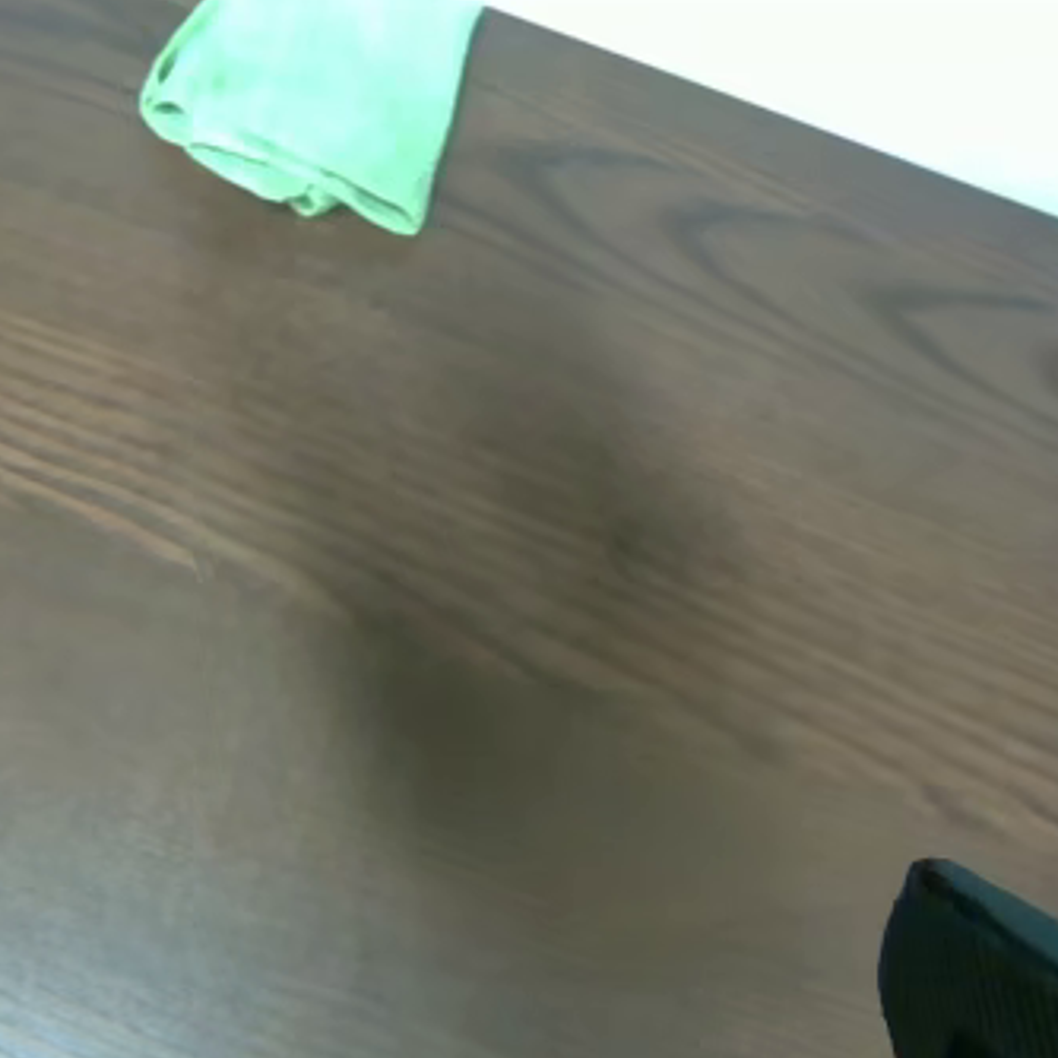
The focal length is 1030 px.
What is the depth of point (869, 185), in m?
0.546
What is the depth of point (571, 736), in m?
0.401
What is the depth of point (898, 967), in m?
0.094
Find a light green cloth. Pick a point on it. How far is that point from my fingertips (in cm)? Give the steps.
Where the fingertips would meet: pixel (393, 911), depth ≈ 9.5 cm
Light green cloth: pixel (302, 90), depth ≈ 45.0 cm
Ahead = object depth − fingertip depth = 45.0 − 9.5 = 35.5 cm
Right of the fingertips ≈ -4.4 cm
Down from the fingertips ≈ -23.4 cm
Distance = √(ahead² + right² + down²) = √(35.5² + (-4.4)² + (-23.4)²) = 42.7 cm
